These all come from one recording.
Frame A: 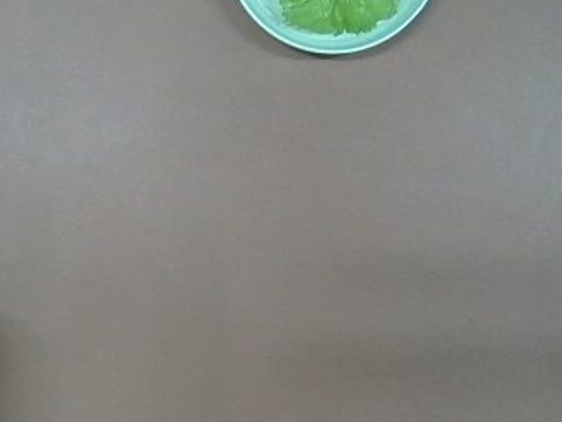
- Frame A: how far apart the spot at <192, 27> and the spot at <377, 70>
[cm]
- 18.0cm
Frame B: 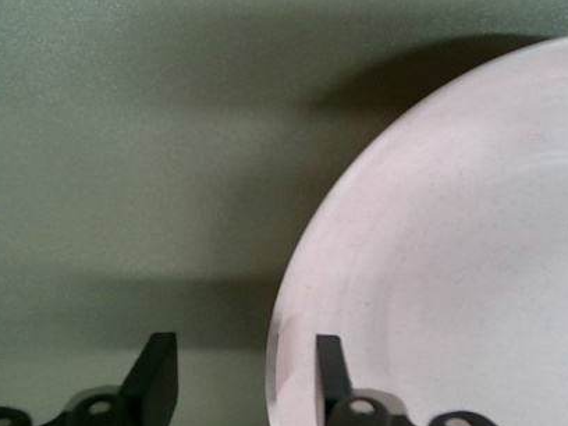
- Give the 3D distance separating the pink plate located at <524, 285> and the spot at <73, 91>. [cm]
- 16.4cm
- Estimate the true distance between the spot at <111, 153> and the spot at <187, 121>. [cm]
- 2.6cm
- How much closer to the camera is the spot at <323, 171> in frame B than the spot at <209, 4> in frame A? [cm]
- 43.9cm
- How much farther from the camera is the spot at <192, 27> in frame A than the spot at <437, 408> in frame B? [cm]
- 41.6cm
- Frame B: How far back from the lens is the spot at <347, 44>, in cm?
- 16.6cm
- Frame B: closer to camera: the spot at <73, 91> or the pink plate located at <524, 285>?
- the spot at <73, 91>
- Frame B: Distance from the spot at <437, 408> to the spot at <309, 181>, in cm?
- 9.8cm
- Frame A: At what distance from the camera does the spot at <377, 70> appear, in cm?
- 63.2cm
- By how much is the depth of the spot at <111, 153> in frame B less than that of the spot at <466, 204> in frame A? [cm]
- 47.2cm
